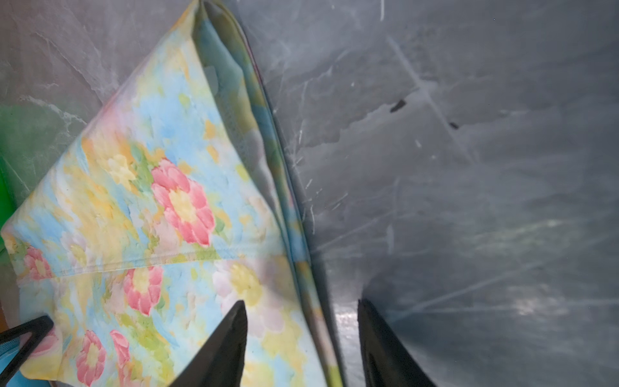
1. how much to move the arm left or right and up or down so it lines up with the floral cloth near column 161, row 188
Reply in plain English.
In the plane at right angles to the fingers, the tool must move to align with the floral cloth near column 161, row 188 by 88 mm to the left and 29 mm up.
2. How far should I advance the hand so its fingertips are level with the floral cloth near column 161, row 188? Reply in plain English.
Along where the gripper points, the separation between its tips and the floral cloth near column 161, row 188 is 56 mm.
